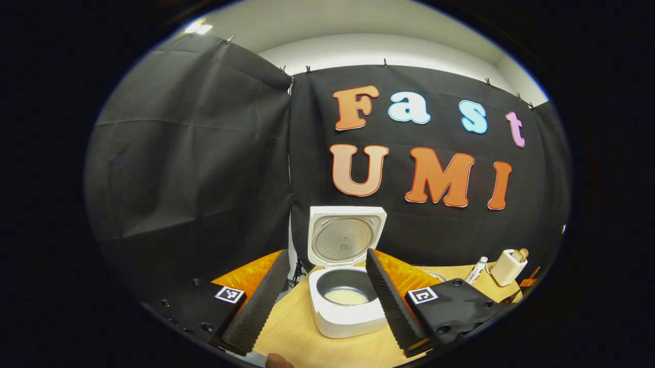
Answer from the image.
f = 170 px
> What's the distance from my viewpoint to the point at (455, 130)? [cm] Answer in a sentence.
The estimated depth of the point at (455, 130) from the camera is 62.5 cm.
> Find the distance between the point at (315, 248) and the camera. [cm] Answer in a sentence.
From the viewpoint of this photo, the point at (315, 248) is 47.0 cm away.
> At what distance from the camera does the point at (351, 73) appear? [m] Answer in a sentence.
From the lens, the point at (351, 73) is about 0.821 m away.
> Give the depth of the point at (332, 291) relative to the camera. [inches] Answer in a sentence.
Measured from the camera, the point at (332, 291) is 18.9 in away.
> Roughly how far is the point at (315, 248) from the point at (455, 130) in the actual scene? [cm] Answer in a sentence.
The actual distance between the point at (315, 248) and the point at (455, 130) is close to 91.4 cm.
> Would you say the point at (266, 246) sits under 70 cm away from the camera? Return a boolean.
false
